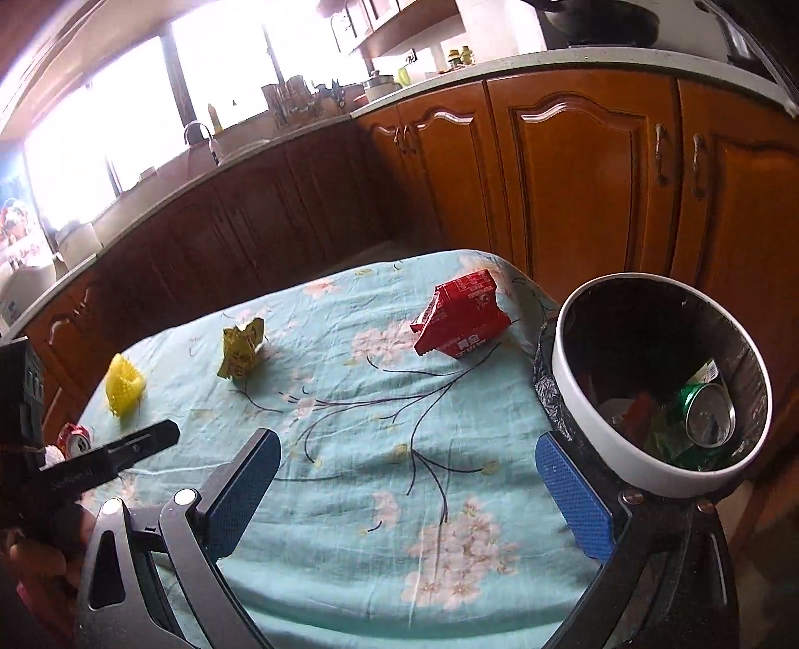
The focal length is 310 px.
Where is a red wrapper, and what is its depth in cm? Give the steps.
Position in the image: (462, 316)
Opposite edges: (421, 332), (496, 302)
Span in pixels = sqrt((496 - 421)^2 + (332 - 302)^2) = 81 px
Real span ≈ 6.3 cm
Distance = focal length * real span / span in pixels = 310 * 6.3 / 81 = 24.1 cm
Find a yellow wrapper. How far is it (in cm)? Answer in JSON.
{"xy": [239, 345], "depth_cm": 29.7}
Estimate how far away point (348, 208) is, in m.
1.406
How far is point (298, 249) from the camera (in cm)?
140.0
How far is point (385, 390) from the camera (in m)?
0.246
